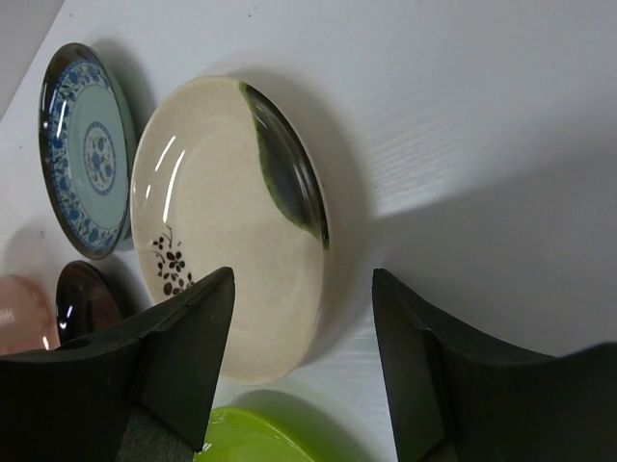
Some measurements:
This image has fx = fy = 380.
The cream plate seen at (226, 194), relative to the gripper: left side or right side?
left
By how much should the gripper move forward to bring its tips level with the cream plate seen at (226, 194)?
5.9 cm
